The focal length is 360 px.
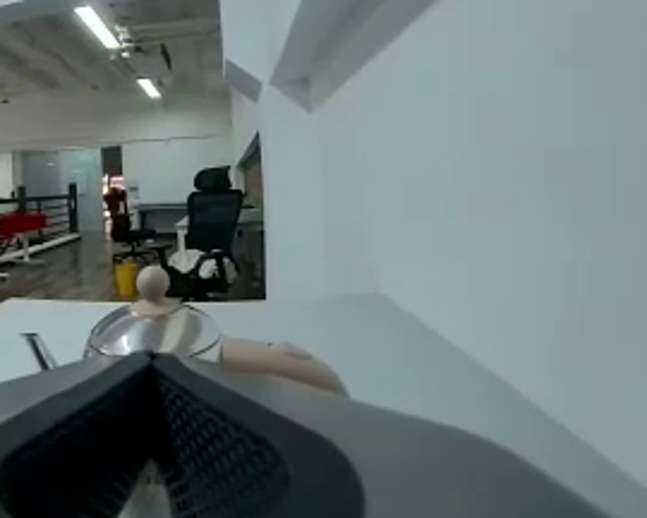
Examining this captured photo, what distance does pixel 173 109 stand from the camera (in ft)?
13.879

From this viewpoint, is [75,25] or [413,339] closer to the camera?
[413,339]

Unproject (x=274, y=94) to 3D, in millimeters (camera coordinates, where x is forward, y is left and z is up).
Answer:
(1448, 174, 687)

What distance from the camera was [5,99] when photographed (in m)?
3.302

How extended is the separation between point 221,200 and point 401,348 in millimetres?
1901

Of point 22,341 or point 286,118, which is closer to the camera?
point 22,341

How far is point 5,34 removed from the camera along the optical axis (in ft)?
8.760

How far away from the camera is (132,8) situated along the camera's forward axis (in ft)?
9.270

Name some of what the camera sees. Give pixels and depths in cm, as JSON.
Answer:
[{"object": "kettle", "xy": [152, 324], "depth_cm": 23.0}]

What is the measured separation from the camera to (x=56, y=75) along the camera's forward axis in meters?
3.462

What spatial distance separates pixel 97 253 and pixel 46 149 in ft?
5.459

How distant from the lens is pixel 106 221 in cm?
425.1

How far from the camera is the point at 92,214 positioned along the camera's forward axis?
4.178 meters

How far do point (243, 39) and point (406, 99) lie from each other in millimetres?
1057

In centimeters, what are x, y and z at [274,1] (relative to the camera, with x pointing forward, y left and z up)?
(102.5, 10.1, 83.7)

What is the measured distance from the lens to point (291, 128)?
147.7 cm

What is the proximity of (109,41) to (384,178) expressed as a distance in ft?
11.959

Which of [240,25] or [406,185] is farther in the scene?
[240,25]
